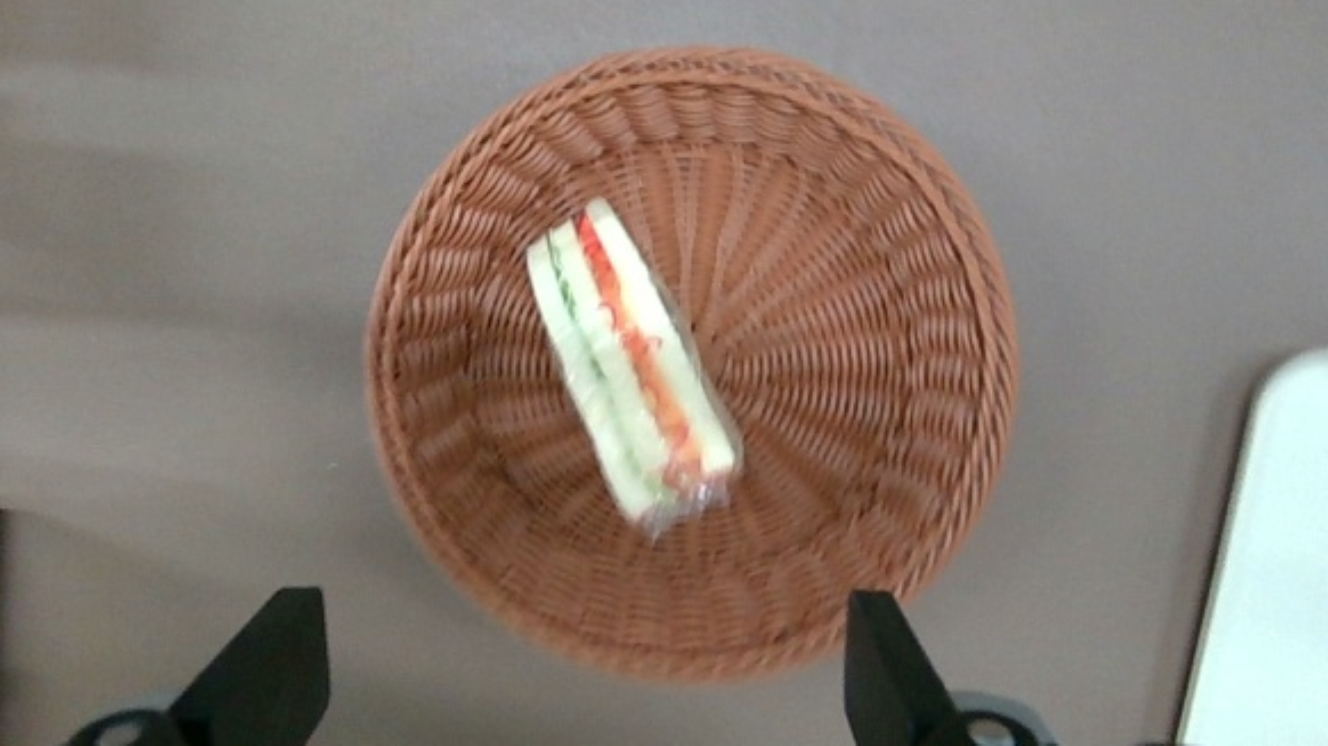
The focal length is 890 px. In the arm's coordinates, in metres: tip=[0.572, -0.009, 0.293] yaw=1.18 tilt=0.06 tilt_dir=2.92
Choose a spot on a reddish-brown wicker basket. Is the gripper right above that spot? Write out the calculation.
Reddish-brown wicker basket: pixel (884, 357)
Spot straight below the gripper: (629, 402)
Error right in the picture ≈ 0.123 m
Error up in the picture ≈ 0.002 m
Picture right, in the arm's axes = (cos(yaw), sin(yaw)) = (cos(1.18), sin(1.18)) = (0.381, 0.925)
Picture up, in the arm's axes = (-sin(yaw), cos(yaw)) = (-0.925, 0.381)
Move = error right × picture right + error up × picture up = 0.123 × (0.381, 0.925) + 0.002 × (-0.925, 0.381) = (0.045, 0.115) m
Target = tip + move = (0.572, -0.009) + (0.045, 0.115) = (0.617, 0.106) m
Length of the move = √(0.045² + 0.115²) = 0.123 m
Lined up (within 0.02 m)? 0.123 ≥ 0.02, so no
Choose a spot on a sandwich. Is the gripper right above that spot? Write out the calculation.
Sandwich: pixel (630, 366)
Spot straight below the gripper: (629, 402)
Error right in the picture ≈ 0.000 m
Error up in the picture ≈ 0.013 m
Picture right, in the arm's axes = (cos(yaw), sin(yaw)) = (cos(1.18), sin(1.18)) = (0.381, 0.925)
Picture up, in the arm's axes = (-sin(yaw), cos(yaw)) = (-0.925, 0.381)
Move = error right × picture right + error up × picture up = 0.000 × (0.381, 0.925) + 0.013 × (-0.925, 0.381) = (-0.012, 0.005) m
Target = tip + move = (0.572, -0.009) + (-0.012, 0.005) = (0.560, -0.004) m
Length of the move = √((-0.012)² + 0.005²) = 0.013 m
Lined up (within 0.02 m)? 0.013 < 0.02, so yes
